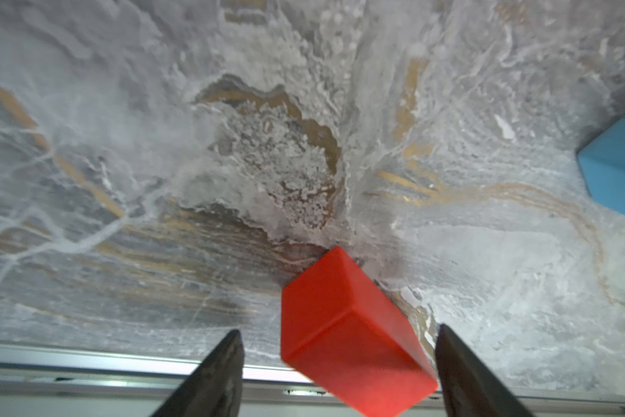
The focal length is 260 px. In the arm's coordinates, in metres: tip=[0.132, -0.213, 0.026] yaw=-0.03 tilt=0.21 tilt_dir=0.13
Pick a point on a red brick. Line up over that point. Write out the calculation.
Red brick: pixel (337, 314)
Going straight down, the gripper lands at: (339, 337)
Error right in the image ≈ -0.004 m
Error up in the image ≈ 0.024 m
Image right, in the arm's axes = (cos(yaw), sin(yaw)) = (cos(-0.03), sin(-0.03)) = (1.000, -0.030)
Image up, in the arm's axes = (-sin(yaw), cos(yaw)) = (0.030, 1.000)
Move = error right · image right + error up · image up = -0.004 · (1.000, -0.030) + 0.024 · (0.030, 1.000) = (-0.003, 0.024) m
Target = tip + move = (0.132, -0.213) + (-0.003, 0.024) = (0.129, -0.189) m
Distance to move = √((-0.003)² + 0.024²) = 0.024 m
Lined up before moving (within 0.02 m)? 0.024 ≥ 0.02, so no
